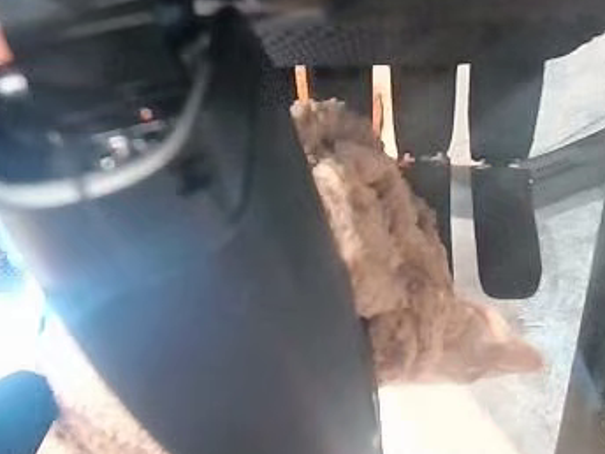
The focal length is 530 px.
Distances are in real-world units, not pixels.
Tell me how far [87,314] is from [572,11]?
0.204 ft

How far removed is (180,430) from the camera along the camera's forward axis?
0.236 feet

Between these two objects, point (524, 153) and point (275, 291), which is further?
point (524, 153)

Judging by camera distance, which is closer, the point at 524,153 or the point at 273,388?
the point at 273,388

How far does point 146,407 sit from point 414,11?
0.057m

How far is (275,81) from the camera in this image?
0.061 meters

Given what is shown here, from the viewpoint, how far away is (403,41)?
71 millimetres

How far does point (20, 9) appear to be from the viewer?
2.07 inches

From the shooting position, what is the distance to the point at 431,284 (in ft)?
0.345

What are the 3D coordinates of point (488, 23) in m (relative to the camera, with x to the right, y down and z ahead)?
(0.022, -0.024, 0.061)

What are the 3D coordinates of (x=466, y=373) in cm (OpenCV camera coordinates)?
(3.5, 3.1, 10.9)

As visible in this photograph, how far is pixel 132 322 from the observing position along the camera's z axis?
6.0 cm

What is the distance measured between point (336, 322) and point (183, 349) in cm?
2.1

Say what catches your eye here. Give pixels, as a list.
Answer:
- cloth (382, 250)

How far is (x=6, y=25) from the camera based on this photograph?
0.176 feet

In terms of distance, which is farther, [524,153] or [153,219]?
[524,153]

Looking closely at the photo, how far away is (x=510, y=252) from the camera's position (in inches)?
4.95
